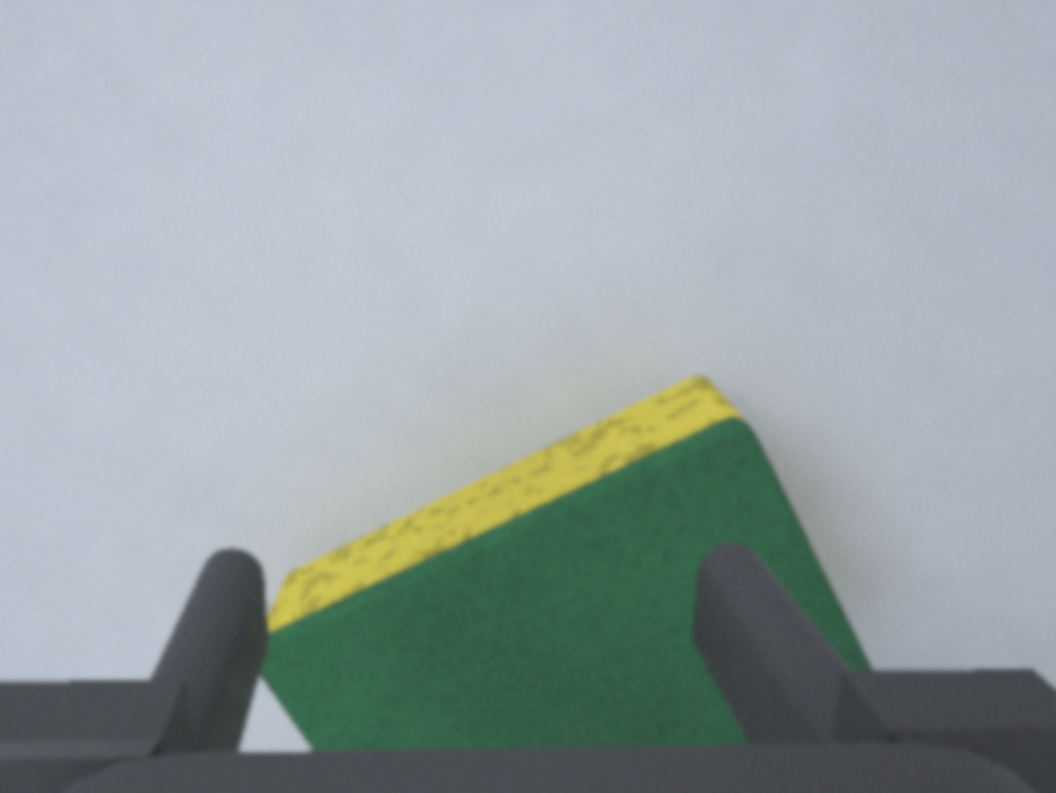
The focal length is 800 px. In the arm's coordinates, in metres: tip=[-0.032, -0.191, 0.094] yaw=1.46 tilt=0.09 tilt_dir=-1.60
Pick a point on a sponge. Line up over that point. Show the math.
Sponge: pixel (547, 594)
Going straight down, the gripper lands at: (482, 443)
Error right in the picture: about 0.013 m
Error up in the picture: about -0.018 m
Picture right, in the arm's axes = (cos(yaw), sin(yaw)) = (cos(1.46), sin(1.46)) = (0.111, 0.994)
Picture up, in the arm's axes = (-sin(yaw), cos(yaw)) = (-0.994, 0.111)
Move = error right * picture right + error up * picture up = 0.013 * (0.111, 0.994) + (-0.018) * (-0.994, 0.111) = (0.019, 0.011) m
Goal = tip + move = (-0.032, -0.191) + (0.019, 0.011) = (-0.013, -0.180) m
Distance to move = sqrt(0.019^2 + 0.011^2) = 0.022 m
Lined up to begin with (within 0.02 m)? 0.022 >= 0.02, so no
